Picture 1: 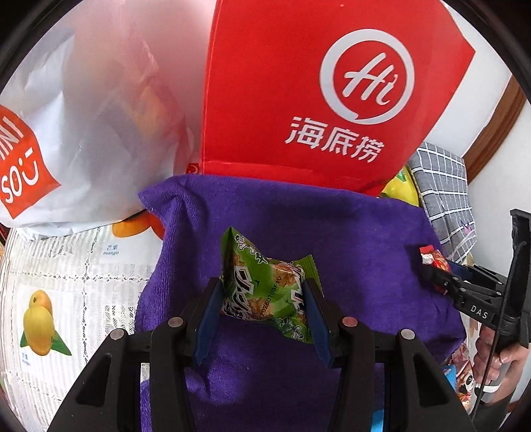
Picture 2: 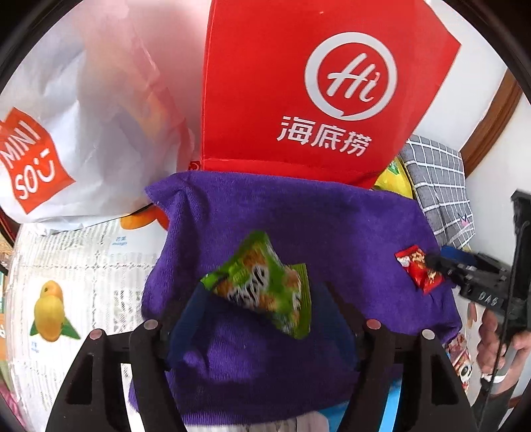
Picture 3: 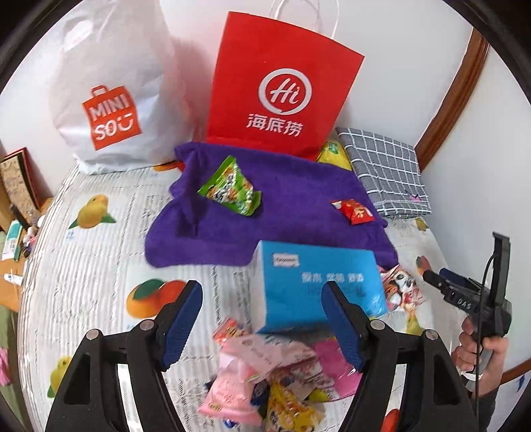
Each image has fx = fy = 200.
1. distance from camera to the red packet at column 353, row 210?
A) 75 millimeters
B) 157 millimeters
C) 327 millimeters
C
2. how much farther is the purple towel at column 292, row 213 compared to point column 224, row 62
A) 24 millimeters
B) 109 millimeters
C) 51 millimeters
B
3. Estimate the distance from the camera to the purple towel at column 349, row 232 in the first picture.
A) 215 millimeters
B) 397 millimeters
A
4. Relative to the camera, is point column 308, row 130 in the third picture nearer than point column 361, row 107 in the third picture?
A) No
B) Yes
B
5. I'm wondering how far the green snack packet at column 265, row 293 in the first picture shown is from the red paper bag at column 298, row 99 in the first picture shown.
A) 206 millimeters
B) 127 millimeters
B
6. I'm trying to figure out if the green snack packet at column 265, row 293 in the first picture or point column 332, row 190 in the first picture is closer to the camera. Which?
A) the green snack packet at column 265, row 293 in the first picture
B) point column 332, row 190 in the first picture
A
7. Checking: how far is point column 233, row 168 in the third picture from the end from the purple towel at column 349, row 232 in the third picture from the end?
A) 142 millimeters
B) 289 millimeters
A
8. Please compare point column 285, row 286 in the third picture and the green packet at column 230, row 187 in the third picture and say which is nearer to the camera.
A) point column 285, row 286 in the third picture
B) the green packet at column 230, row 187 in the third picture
A
